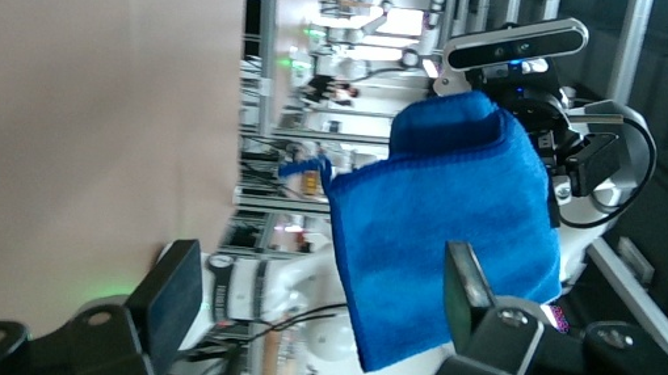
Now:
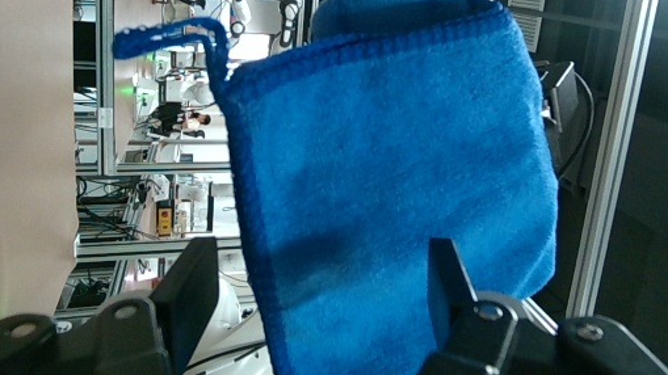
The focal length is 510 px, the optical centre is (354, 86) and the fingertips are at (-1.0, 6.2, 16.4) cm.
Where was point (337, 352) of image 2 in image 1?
[389, 318]
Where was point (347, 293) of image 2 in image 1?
[392, 289]
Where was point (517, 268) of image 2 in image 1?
[518, 290]
